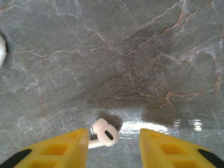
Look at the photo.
How far from the tips of my gripper is the earbud @ [104, 133] in cm? No need to be exact.
=> Close to 1 cm.
